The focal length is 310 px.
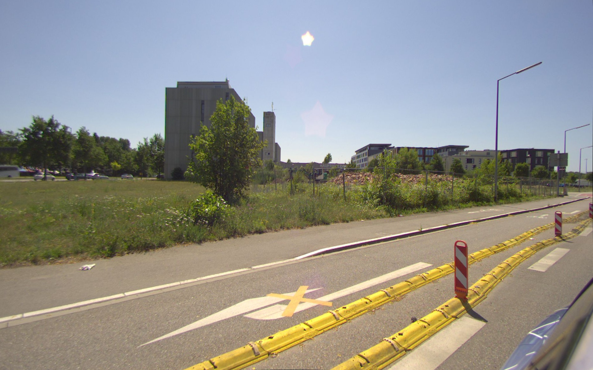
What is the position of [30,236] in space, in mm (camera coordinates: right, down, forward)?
(-5389, 1085, 6307)

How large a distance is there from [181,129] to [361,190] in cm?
7275

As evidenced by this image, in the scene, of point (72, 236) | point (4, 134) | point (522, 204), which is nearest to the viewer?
point (72, 236)

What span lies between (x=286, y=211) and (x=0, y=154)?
9067 cm

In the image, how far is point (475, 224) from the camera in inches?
450

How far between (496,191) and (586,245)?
17.2m

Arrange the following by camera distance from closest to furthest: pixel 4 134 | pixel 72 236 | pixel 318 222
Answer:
1. pixel 72 236
2. pixel 318 222
3. pixel 4 134

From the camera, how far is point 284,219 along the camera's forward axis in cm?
901

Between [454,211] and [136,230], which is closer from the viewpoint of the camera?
[136,230]

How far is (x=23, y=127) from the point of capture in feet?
159

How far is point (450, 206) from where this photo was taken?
16.6m

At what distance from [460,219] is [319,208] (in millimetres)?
5467

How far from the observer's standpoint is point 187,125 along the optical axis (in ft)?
262

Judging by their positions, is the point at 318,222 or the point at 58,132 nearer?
the point at 318,222

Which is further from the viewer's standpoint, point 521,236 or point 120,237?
point 521,236

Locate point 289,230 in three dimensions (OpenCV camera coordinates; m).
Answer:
(-0.07, 1.31, 8.52)

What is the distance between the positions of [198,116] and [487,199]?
72.1m

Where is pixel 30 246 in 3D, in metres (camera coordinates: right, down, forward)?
(-4.83, 1.15, 5.64)

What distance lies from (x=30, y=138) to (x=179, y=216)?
57.4m

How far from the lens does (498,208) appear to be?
17.2m

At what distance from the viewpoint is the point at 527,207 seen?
741 inches

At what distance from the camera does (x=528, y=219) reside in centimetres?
1328

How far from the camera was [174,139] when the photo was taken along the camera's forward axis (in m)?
79.8
